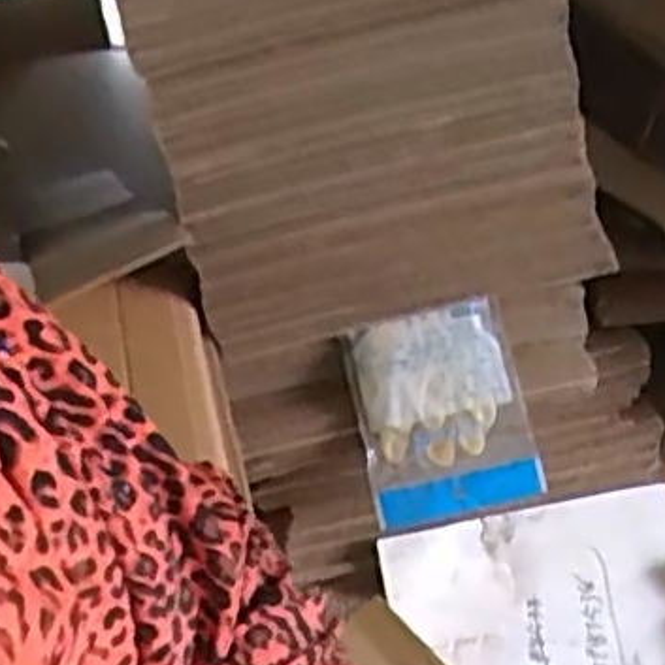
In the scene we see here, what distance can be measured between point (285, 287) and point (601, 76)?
397 millimetres

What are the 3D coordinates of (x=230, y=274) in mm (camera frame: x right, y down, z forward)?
(-79, -45, 891)

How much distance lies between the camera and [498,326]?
913 mm

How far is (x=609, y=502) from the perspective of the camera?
96.1 centimetres

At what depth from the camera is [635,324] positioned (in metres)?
1.00

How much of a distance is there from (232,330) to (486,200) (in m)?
0.23

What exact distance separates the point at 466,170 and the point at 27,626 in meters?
0.72

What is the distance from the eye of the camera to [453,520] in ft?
3.07

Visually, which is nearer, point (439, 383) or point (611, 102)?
point (439, 383)

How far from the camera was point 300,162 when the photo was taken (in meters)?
0.86

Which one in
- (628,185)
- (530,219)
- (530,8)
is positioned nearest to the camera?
(530,8)

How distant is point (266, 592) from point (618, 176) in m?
0.79

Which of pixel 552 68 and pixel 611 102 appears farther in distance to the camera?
pixel 611 102

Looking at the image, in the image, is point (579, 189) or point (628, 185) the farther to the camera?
point (628, 185)

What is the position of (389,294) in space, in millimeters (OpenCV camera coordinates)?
(47, -30, 900)

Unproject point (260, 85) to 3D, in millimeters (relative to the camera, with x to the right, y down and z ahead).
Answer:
(-50, -175, 813)

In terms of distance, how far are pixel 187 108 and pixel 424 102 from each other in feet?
0.59

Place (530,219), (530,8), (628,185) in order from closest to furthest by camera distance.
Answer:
(530,8) → (530,219) → (628,185)

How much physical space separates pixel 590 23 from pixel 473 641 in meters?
0.63

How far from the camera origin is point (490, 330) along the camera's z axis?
91.5 centimetres

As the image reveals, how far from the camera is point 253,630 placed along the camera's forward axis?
33.4cm

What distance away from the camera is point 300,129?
2.769 feet

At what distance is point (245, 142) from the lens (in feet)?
2.75
